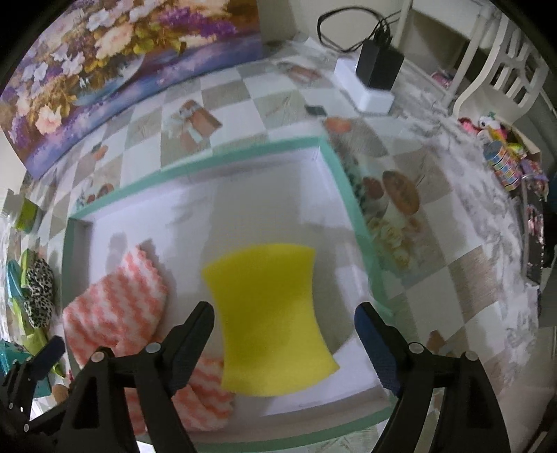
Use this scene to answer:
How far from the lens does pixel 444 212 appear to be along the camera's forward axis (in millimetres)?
183

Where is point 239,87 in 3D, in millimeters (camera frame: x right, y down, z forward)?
(-60, -221, 236)

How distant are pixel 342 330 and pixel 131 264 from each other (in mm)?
189

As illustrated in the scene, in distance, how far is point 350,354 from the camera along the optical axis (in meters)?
0.14

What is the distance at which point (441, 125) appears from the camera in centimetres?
23.1

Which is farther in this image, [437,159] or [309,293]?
[437,159]

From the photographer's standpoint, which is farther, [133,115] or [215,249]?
[133,115]

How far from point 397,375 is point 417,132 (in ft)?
0.97

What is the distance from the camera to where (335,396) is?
0.13m

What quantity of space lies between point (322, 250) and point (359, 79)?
9.50 inches

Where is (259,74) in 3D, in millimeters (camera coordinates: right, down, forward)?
(-35, -260, 248)

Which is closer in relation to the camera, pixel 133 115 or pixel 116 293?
pixel 116 293

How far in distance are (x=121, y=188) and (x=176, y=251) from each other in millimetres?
91

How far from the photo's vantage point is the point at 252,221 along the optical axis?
17.6 cm

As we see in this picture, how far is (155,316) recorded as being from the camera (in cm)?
14.1

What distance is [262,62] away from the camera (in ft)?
0.88

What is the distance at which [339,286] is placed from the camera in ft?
0.52
